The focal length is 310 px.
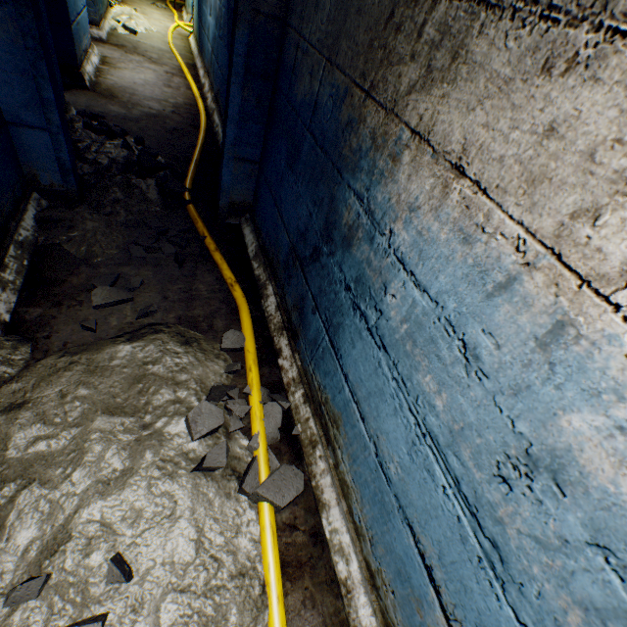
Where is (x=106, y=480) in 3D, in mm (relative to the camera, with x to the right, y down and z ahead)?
(-909, 733, 1376)

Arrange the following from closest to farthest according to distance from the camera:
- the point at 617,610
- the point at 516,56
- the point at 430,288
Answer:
1. the point at 617,610
2. the point at 516,56
3. the point at 430,288

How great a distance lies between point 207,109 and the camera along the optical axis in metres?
4.95

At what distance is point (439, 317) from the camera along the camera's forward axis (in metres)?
0.98

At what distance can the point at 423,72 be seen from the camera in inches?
39.6

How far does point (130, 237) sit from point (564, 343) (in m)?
2.89

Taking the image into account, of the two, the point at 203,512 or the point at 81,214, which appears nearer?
the point at 203,512

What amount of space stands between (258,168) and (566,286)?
8.79 feet

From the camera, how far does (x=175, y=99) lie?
190 inches

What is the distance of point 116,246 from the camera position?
2455mm

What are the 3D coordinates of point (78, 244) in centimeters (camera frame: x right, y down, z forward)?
(-175, -51, 233)

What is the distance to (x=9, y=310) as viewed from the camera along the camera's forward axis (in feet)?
6.02

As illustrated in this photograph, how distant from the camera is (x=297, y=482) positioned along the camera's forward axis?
1.69 m

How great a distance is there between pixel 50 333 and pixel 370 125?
2.09 metres

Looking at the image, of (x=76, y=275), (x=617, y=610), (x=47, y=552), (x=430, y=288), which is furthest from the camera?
(x=76, y=275)

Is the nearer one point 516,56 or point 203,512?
point 516,56

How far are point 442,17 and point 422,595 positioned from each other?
187 cm

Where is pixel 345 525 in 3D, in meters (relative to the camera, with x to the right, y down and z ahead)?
(0.16, 1.04, 1.54)

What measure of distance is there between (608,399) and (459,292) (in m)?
0.41

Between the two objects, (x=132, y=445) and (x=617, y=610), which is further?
(x=132, y=445)

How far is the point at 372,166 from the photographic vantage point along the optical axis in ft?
4.17

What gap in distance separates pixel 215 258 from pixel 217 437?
152 cm

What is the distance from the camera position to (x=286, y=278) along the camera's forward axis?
224 cm
